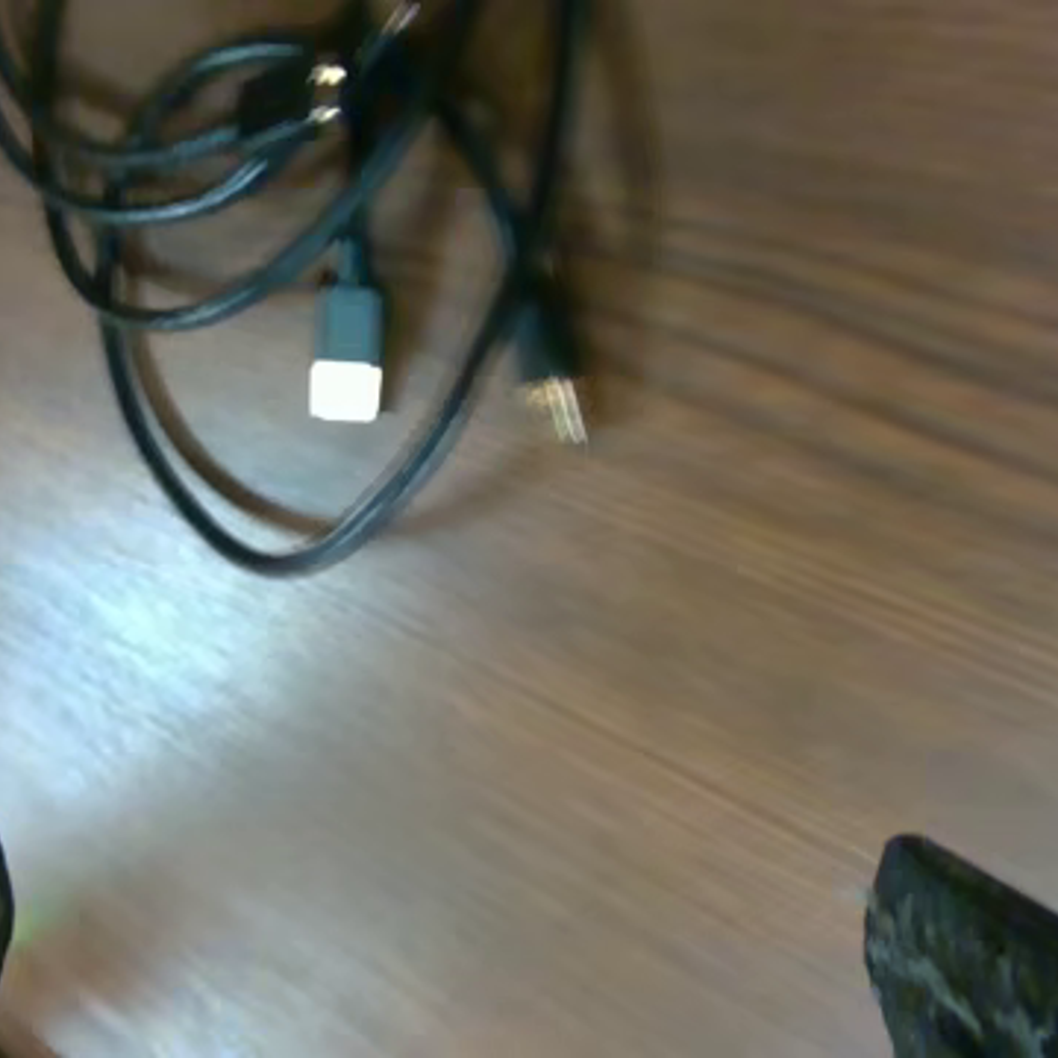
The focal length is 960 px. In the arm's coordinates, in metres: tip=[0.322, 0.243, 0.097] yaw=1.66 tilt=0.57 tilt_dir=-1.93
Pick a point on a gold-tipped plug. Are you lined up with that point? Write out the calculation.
Gold-tipped plug: pixel (551, 395)
Spot straight below the gripper: (725, 620)
Error right in the picture: about -0.034 m
Error up in the picture: about 0.042 m
Picture right, in the arm's axes = (cos(yaw), sin(yaw)) = (cos(1.66), sin(1.66)) = (-0.089, 0.996)
Picture up, in the arm's axes = (-sin(yaw), cos(yaw)) = (-0.996, -0.089)
Move = error right * picture right + error up * picture up = -0.034 * (-0.089, 0.996) + 0.042 * (-0.996, -0.089) = (-0.039, -0.038) m
Target = tip + move = (0.322, 0.243) + (-0.039, -0.038) = (0.283, 0.205) m
Distance to move = sqrt((-0.039)^2 + (-0.038)^2) = 0.054 m
Lined up (within 0.02 m)? 0.054 >= 0.02, so no
